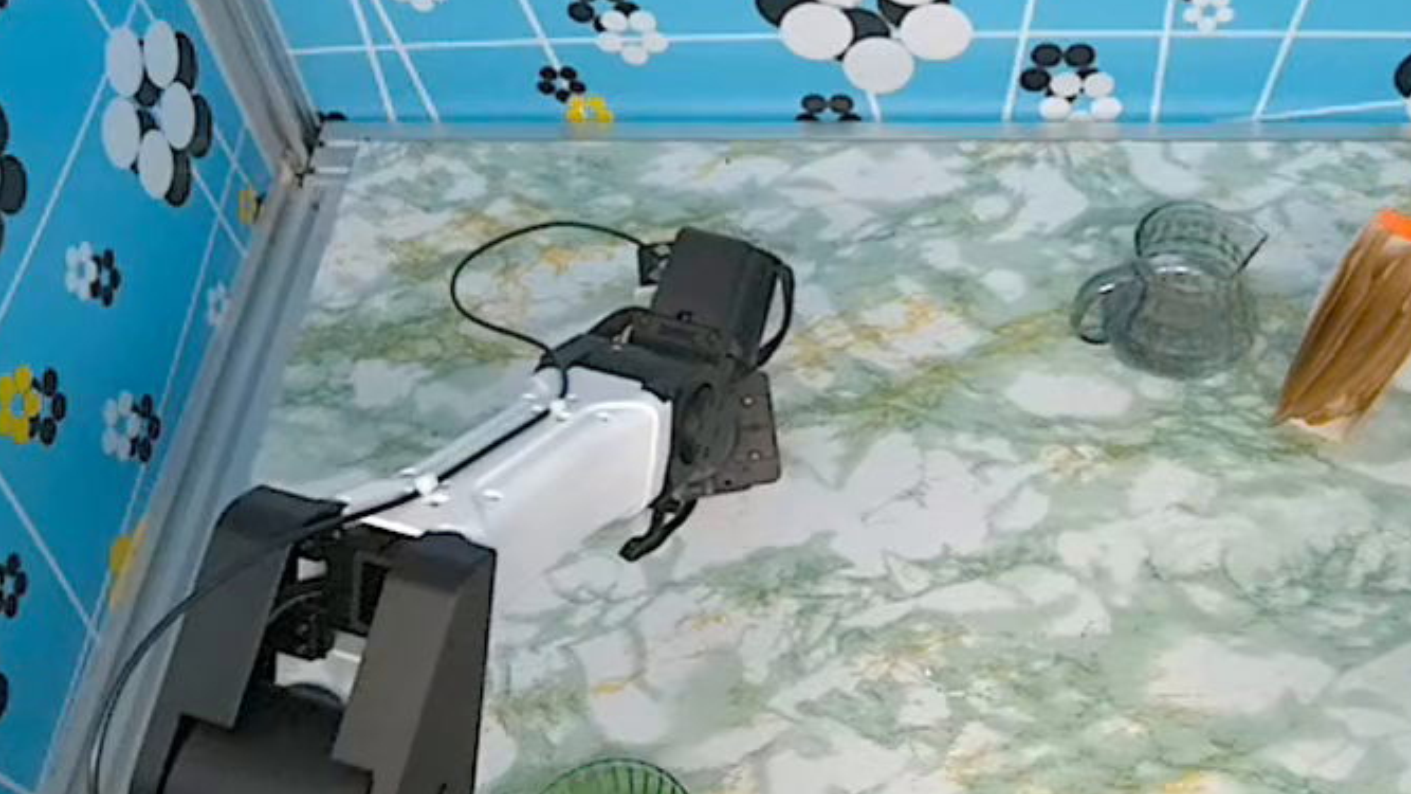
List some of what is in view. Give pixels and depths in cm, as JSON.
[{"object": "grey glass carafe", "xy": [1183, 305], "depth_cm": 103.6}]
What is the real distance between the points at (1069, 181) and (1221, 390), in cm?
21.7
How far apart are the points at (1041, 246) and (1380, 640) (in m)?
0.373
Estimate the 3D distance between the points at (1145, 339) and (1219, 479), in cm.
10.5
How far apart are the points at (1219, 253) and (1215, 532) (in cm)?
19.8
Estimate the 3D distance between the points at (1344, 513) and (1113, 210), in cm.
29.5
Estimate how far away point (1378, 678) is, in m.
0.942
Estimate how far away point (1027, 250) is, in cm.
116.3
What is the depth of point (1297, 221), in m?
1.176
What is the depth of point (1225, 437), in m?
1.053
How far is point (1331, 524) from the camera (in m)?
1.011
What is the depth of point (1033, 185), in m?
1.198
